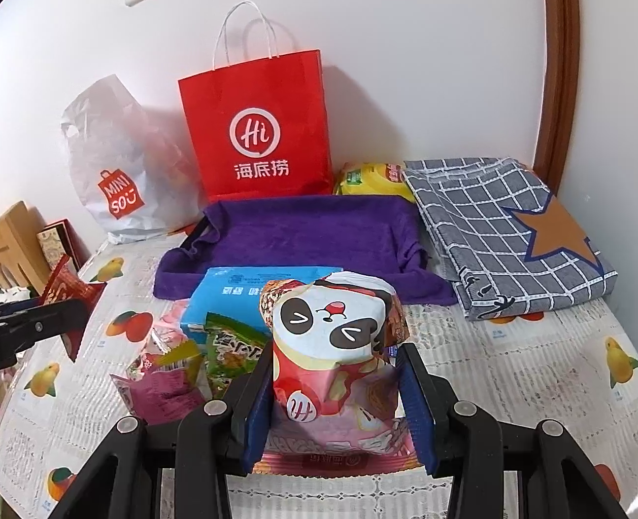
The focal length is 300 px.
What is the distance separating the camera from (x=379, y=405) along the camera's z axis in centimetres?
9.1

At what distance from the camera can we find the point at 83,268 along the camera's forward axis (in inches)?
19.07

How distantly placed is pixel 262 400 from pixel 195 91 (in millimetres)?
478

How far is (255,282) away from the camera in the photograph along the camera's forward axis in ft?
0.968

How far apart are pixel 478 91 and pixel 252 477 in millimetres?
674

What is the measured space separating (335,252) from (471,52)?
0.459 meters

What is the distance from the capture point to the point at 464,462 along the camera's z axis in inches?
2.08

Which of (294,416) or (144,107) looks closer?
(294,416)

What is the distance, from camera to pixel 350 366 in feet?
0.276

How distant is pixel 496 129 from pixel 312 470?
0.651 metres

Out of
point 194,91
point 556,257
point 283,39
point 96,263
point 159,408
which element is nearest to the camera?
point 159,408

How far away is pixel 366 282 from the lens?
0.112m

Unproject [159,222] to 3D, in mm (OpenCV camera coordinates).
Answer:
(-300, -71, 513)

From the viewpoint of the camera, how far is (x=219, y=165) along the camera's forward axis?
486 millimetres

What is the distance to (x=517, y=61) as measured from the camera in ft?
1.336

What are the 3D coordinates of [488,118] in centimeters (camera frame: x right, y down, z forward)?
(33.6, -29.0, 49.5)

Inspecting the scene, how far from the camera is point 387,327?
10.0 cm

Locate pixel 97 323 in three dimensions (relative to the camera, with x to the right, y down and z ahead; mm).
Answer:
(-330, 90, 355)

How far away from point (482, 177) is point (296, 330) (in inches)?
19.97

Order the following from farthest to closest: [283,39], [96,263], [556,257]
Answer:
1. [96,263]
2. [283,39]
3. [556,257]

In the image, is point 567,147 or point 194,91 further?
point 567,147

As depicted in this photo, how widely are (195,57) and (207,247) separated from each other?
1.210 ft

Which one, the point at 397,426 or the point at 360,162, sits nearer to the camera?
the point at 397,426
